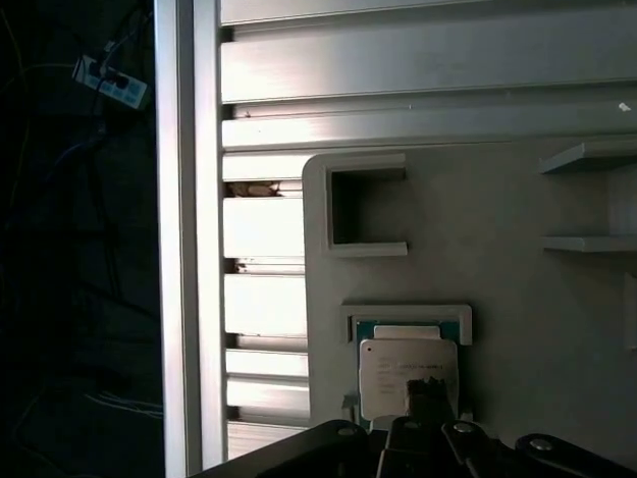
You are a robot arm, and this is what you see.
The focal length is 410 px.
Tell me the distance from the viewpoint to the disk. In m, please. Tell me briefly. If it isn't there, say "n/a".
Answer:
n/a
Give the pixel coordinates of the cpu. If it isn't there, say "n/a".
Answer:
(408, 367)
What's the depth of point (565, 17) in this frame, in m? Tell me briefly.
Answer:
Estimated at 0.178 metres.
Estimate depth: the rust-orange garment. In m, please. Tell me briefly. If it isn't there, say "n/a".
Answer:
n/a
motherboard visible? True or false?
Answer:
False.
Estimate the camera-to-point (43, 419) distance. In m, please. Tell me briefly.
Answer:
Close to 1.340 metres.
